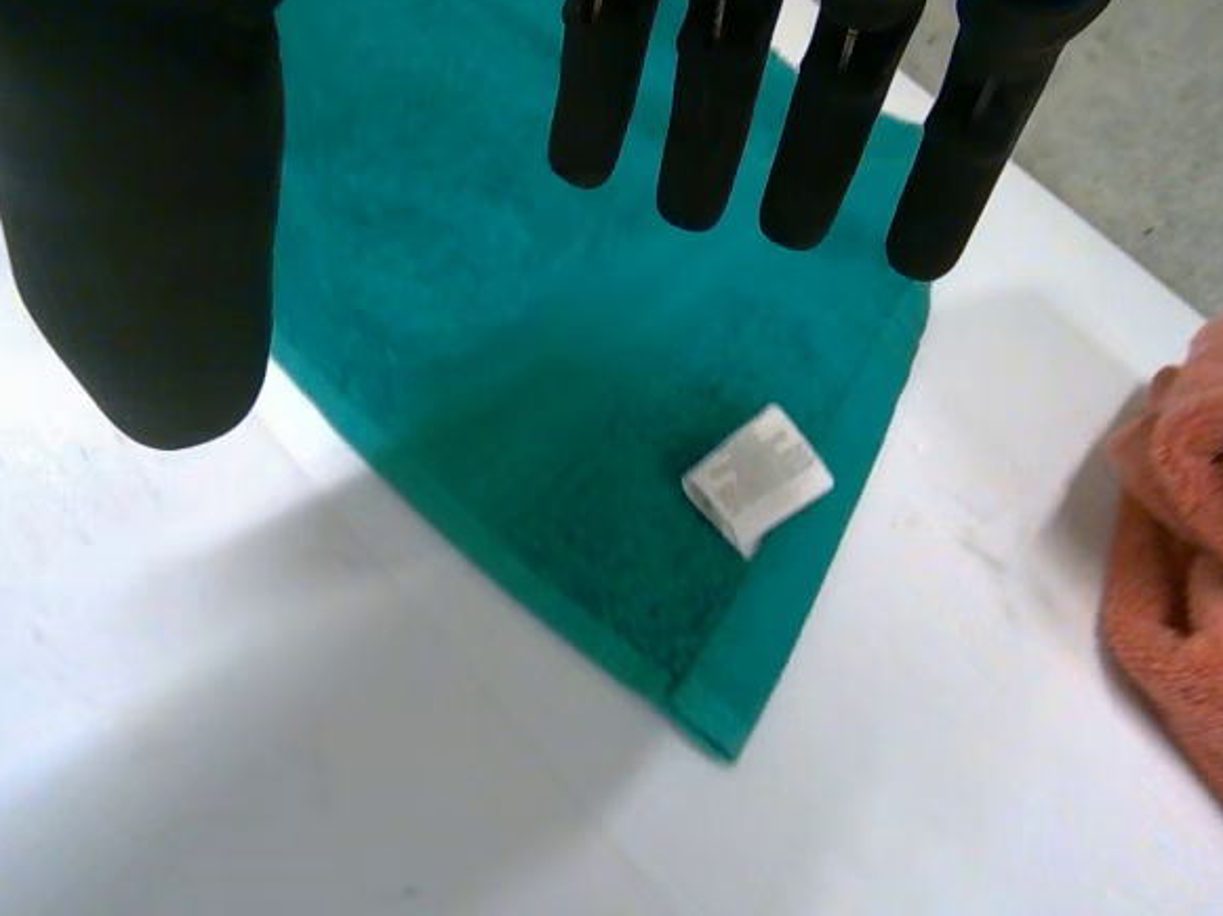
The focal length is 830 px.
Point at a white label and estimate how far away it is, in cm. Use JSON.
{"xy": [756, 479], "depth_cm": 21.1}
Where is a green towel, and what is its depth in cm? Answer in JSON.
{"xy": [539, 325], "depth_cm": 22.3}
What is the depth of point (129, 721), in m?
0.131
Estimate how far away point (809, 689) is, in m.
0.190
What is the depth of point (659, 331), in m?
0.242
